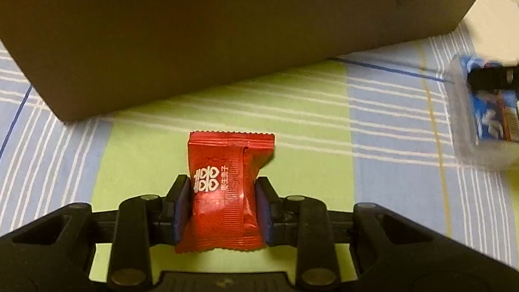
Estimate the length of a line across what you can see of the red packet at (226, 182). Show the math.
Physical size ≈ 5.8 cm
Endpoints: (220, 248), (231, 132)
Apparent size = sqrt((231 - 220)^2 + (248 - 132)^2) = 117 px
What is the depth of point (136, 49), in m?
0.15
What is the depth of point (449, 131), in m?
0.20
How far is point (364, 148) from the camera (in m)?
0.19
